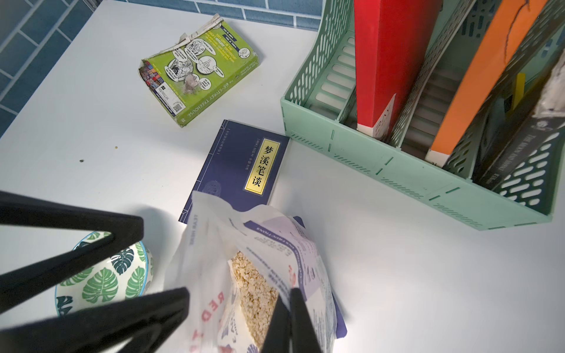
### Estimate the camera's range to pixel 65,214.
Approx. 87 mm.

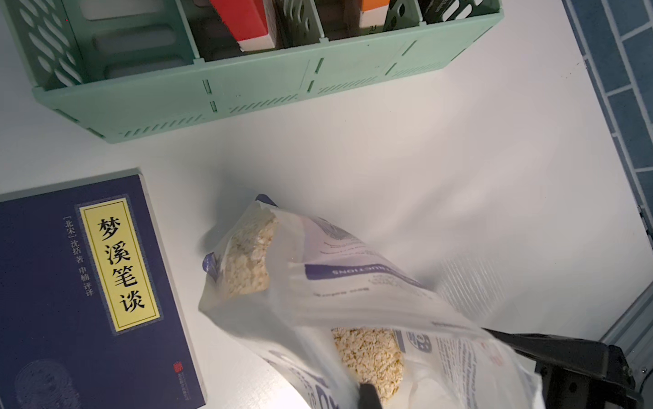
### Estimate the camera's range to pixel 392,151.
Approx. 314 mm.

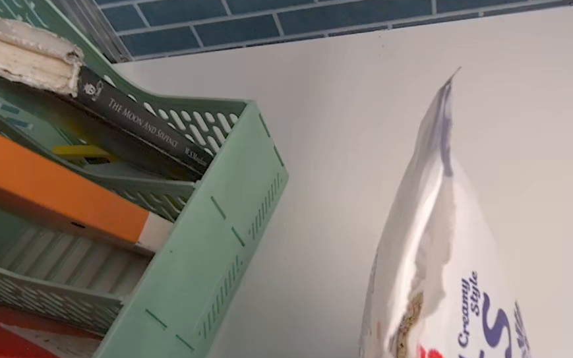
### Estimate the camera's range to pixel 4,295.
Approx. 373 mm.

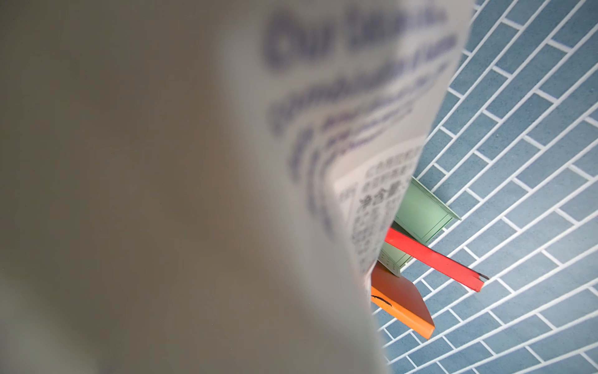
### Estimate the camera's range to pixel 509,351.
Approx. 474 mm.

